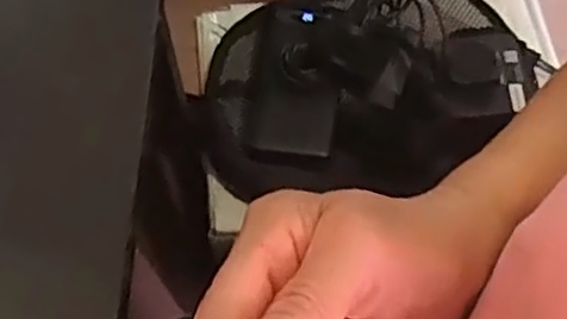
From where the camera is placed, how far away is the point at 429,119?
593 millimetres

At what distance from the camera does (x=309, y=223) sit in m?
0.266

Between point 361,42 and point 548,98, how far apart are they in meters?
0.273

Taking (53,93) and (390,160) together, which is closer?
(53,93)

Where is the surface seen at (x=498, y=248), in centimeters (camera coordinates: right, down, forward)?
(8.2, 3.4, 28.7)

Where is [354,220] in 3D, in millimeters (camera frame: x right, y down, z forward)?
(25, 21, 262)

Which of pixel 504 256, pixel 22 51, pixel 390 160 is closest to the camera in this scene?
pixel 504 256

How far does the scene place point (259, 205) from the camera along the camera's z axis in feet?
0.897

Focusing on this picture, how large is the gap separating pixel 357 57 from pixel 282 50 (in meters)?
0.063

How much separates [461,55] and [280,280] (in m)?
0.405

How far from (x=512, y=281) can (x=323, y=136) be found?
1.117 feet

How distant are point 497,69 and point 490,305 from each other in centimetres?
37.3

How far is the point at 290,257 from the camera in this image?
26.3cm

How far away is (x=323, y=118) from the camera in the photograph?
23.87 inches

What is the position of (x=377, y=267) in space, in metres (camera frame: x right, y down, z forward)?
(0.032, 0.037, 0.258)

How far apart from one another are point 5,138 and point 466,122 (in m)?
0.336

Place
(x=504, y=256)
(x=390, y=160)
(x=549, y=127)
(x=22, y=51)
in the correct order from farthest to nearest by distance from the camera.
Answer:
(x=390, y=160)
(x=22, y=51)
(x=549, y=127)
(x=504, y=256)

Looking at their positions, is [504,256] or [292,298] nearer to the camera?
[292,298]

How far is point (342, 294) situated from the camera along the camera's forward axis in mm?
254

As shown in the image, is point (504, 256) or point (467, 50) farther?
point (467, 50)

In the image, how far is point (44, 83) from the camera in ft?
1.516

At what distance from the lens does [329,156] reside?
0.605 m

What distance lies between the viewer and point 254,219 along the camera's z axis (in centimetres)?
26.8
